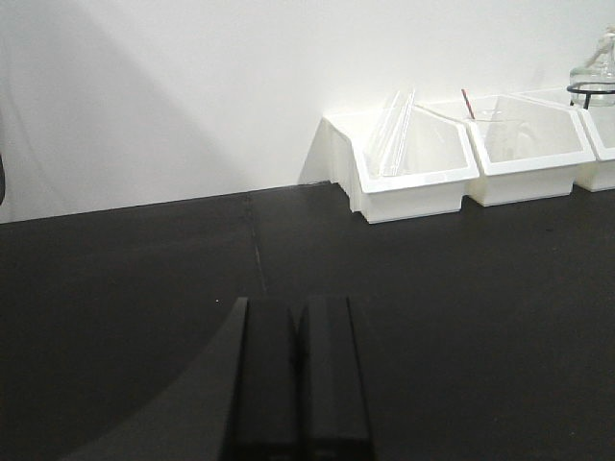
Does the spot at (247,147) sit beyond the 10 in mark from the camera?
yes
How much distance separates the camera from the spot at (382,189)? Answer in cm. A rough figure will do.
roughly 59 cm
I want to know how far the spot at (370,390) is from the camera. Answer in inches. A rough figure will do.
roughly 3 in
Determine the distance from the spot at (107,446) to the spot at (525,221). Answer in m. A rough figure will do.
roughly 0.62 m
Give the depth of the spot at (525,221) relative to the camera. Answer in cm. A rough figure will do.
roughly 60 cm
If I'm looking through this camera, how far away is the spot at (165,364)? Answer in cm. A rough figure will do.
roughly 40 cm
